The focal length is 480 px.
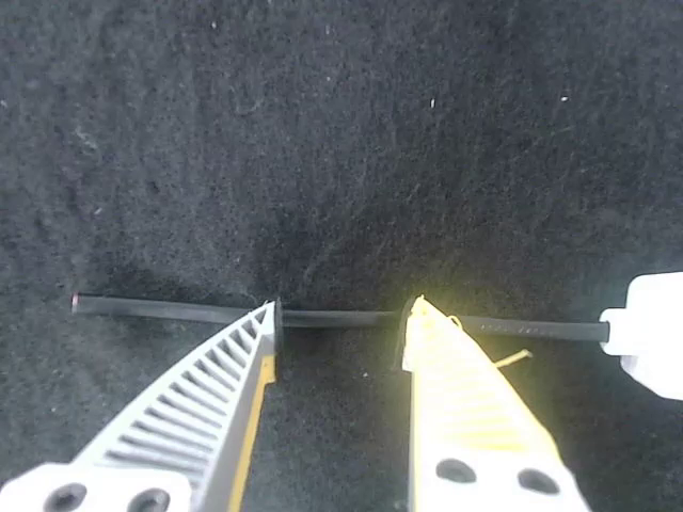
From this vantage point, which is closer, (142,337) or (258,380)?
(258,380)

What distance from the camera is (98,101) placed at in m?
0.114

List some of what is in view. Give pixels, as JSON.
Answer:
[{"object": "black cord", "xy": [172, 312]}]

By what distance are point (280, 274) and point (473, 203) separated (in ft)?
0.168

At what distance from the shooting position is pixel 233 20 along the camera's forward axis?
113 millimetres

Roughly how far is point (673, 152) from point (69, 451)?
0.171 meters

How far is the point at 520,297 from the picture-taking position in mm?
124

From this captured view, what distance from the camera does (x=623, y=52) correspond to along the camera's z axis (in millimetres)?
118

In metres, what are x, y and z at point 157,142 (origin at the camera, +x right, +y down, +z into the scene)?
(-0.041, -0.025, 0.115)

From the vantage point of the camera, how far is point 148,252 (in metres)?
0.119

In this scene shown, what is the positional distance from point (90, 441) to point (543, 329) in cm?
12.0

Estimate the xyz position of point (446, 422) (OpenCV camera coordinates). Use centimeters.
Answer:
(2.1, 3.1, 8.7)

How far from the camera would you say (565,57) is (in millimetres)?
118

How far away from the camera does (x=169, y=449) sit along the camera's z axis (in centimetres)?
7.6

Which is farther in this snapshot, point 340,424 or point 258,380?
point 340,424

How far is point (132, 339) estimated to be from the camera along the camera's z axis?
0.122 m

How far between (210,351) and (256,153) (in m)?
0.048
